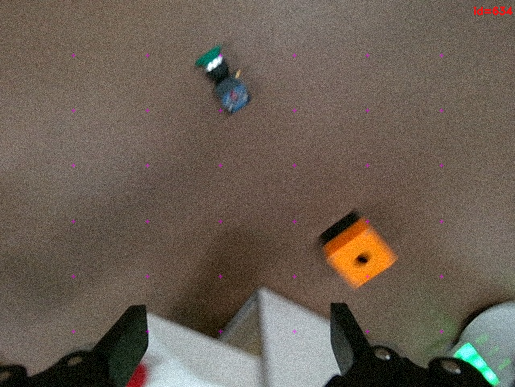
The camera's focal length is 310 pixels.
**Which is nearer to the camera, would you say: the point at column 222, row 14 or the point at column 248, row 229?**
the point at column 222, row 14

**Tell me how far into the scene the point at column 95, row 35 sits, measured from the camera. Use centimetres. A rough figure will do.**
39 centimetres

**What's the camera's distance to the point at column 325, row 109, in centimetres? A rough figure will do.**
44 centimetres

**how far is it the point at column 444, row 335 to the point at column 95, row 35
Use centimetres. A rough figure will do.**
80 centimetres

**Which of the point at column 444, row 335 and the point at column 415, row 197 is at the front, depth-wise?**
the point at column 415, row 197

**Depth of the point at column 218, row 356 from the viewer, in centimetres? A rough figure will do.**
39 centimetres

